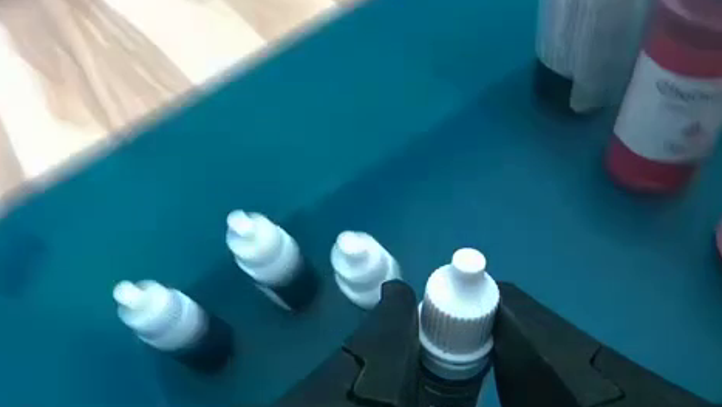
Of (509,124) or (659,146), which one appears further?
(509,124)

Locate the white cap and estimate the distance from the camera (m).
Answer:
(459, 313), 0.089 m

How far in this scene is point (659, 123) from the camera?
146mm

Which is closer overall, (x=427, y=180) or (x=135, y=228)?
(x=135, y=228)

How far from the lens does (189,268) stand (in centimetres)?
19.8

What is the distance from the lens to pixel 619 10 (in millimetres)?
160

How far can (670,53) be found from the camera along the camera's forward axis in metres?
0.129

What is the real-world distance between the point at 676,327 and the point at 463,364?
4.07 inches

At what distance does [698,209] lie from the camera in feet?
0.562

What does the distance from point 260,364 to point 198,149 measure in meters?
0.077

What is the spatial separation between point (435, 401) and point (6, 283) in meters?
0.128

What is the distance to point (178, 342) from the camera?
158 millimetres

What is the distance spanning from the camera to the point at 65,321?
0.166m

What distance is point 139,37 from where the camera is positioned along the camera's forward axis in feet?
0.989

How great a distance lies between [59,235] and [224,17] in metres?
0.176

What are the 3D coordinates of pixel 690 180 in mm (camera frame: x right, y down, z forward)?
(120, -9, 172)

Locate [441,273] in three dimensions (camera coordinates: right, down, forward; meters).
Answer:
(0.016, 0.014, 0.098)

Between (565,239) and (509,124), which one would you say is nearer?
(565,239)
